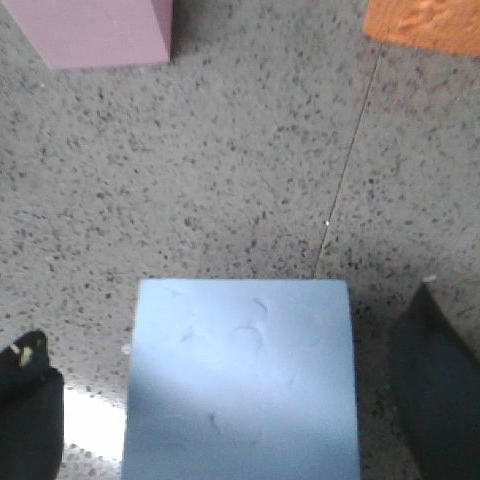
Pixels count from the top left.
Sweeping a vertical line from the image's left edge toward its right, would it reach the smooth block at (241, 365) before the pebbled block at (464, 27)?

yes

If I'm looking into the lens and want the pebbled block at (464, 27) moved next to the smooth block at (241, 365), do I move it to my right or left?

right

Suppose a laser rangefinder on the camera measures both. Which reflection returns later, the smooth block at (241, 365) or the pebbled block at (464, 27)?

the pebbled block

Assuming they are the same real size, which would fill less of this camera's frame, the pebbled block at (464, 27) or the smooth block at (241, 365)?

the pebbled block

